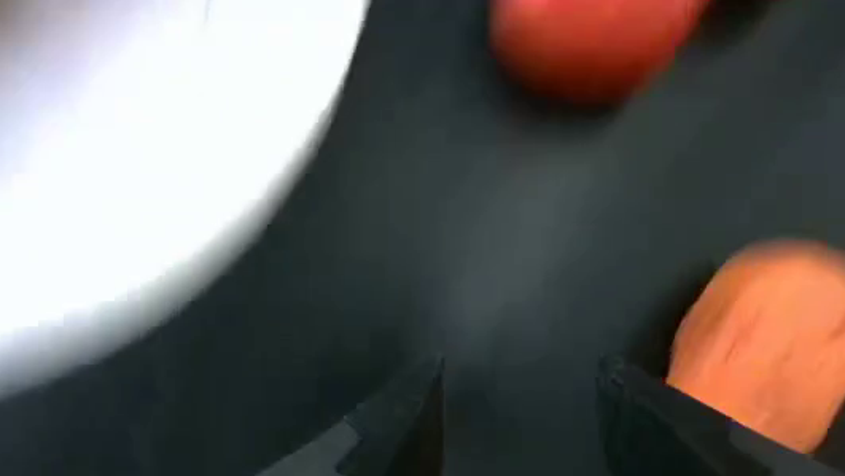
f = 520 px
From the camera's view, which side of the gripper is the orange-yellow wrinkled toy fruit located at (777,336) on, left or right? Right.
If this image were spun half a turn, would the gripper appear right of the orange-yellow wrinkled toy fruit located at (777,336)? Yes.
